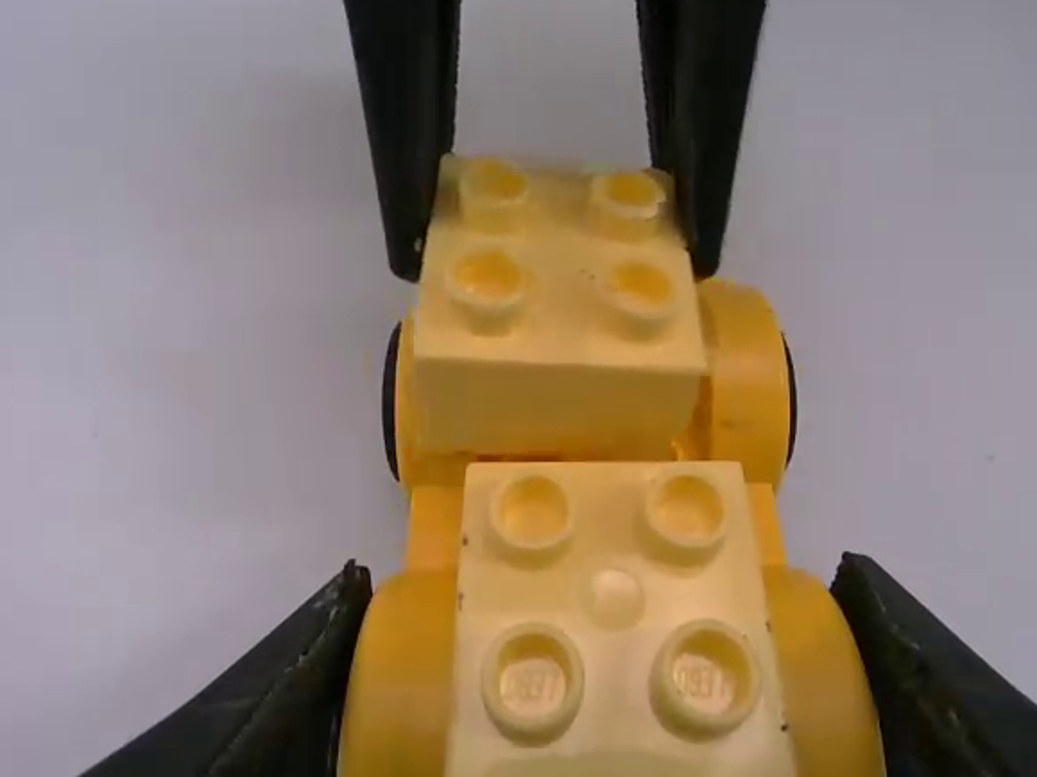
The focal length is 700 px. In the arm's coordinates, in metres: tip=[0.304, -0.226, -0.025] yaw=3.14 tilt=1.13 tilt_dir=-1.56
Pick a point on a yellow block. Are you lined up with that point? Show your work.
Yellow block: pixel (552, 401)
Where the gripper would land, going straight down: (576, 607)
Error right in the image ≈ -0.001 m
Error up in the image ≈ 0.014 m
Image right, in the arm's axes = (cos(yaw), sin(yaw)) = (cos(3.14), sin(3.14)) = (-1.000, 0.002)
Image up, in the arm's axes = (-sin(yaw), cos(yaw)) = (-0.002, -1.000)
Move = error right · image right + error up · image up = -0.001 · (-1.000, 0.002) + 0.014 · (-0.002, -1.000) = (0.001, -0.014) m
New position = tip + move = (0.304, -0.226) + (0.001, -0.014) = (0.305, -0.240) m
Distance to move = √(0.001² + (-0.014)²) = 0.014 m
Lined up (within 0.02 m)? 0.014 < 0.02, so yes
